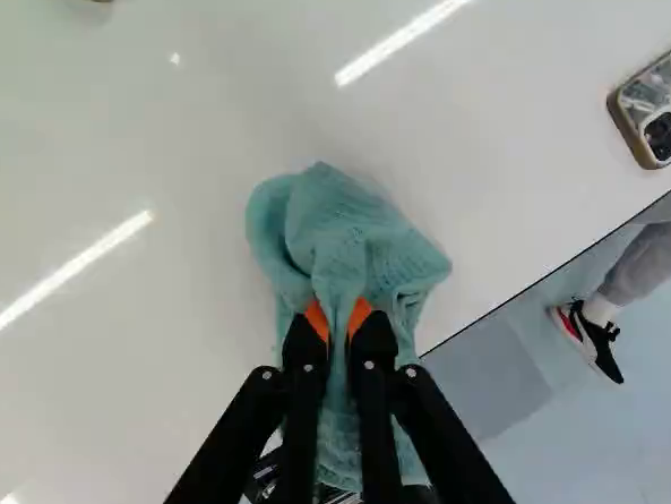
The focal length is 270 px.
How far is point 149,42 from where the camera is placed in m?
0.231

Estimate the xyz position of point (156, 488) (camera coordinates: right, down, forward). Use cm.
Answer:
(-18.0, 23.8, 26.0)

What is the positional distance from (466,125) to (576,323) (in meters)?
1.048

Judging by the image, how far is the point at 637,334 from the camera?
1010 mm

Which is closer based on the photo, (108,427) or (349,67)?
(349,67)

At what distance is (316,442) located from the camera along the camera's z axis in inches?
3.76

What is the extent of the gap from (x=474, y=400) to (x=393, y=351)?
3.875 ft

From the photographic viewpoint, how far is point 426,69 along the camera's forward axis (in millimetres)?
229

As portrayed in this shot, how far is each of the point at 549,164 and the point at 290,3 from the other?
26.0cm

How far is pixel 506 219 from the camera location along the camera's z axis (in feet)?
0.781

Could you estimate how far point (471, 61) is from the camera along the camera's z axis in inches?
8.99

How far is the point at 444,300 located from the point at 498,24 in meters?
0.239

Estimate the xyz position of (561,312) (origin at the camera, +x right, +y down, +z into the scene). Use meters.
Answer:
(0.807, 0.215, 0.950)

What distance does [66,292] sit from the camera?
9.76 inches

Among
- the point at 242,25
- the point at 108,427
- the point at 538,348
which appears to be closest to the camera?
the point at 242,25

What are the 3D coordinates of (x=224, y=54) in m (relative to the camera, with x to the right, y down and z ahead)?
(-0.094, -0.167, 0.230)

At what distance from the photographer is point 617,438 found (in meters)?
1.053

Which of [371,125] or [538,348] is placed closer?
[371,125]

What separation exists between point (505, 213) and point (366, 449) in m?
0.226

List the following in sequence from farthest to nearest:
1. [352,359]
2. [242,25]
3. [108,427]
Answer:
[108,427], [242,25], [352,359]

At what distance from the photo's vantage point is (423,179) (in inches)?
9.30

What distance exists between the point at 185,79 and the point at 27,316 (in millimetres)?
268

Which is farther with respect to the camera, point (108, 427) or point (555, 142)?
point (108, 427)
